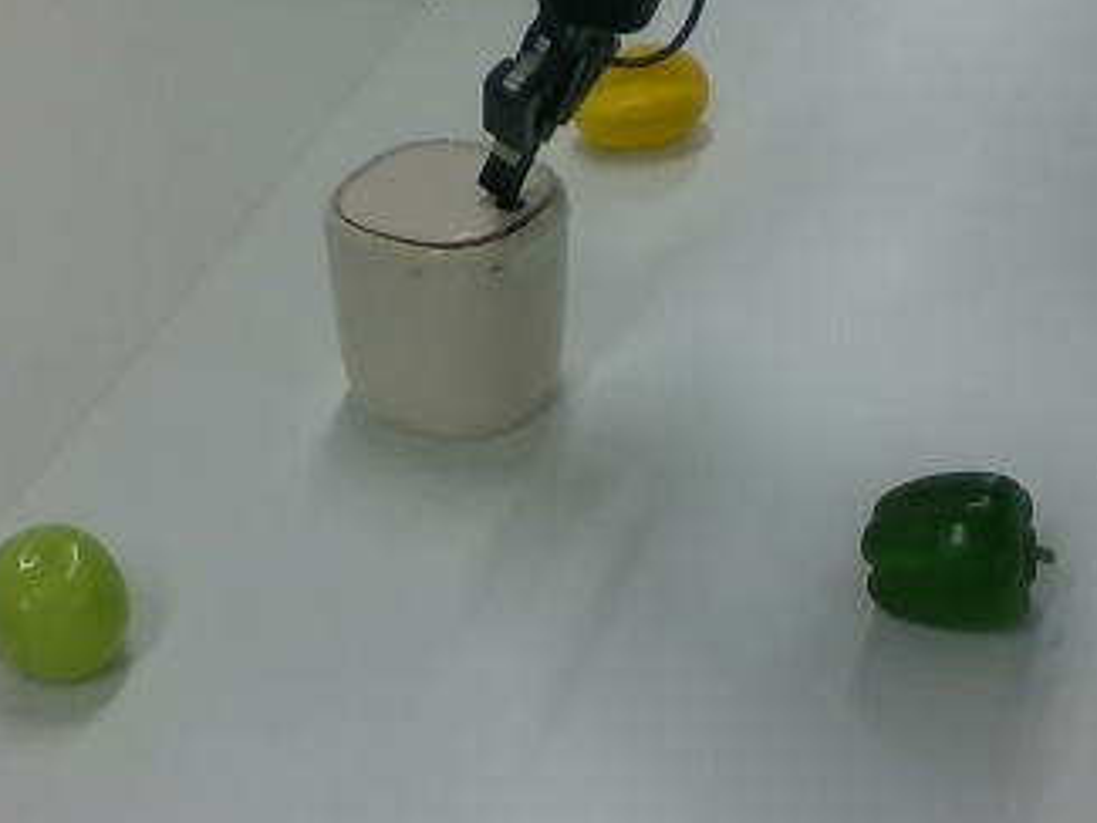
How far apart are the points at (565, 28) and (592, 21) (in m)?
0.015
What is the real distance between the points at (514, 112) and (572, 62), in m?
0.043
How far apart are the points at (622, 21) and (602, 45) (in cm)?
4.6
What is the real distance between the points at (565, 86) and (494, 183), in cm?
7.9
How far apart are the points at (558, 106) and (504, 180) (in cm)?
6.0
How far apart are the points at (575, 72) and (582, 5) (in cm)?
4.7
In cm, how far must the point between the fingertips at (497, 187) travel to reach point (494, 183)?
1.6
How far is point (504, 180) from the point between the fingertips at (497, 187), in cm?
2.1
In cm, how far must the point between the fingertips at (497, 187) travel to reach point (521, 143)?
6.3
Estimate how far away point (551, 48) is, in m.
1.084
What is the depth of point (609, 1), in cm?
106.7
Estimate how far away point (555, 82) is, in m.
1.112
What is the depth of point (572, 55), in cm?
110.4
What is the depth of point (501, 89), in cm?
108.6
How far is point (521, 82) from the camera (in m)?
1.083
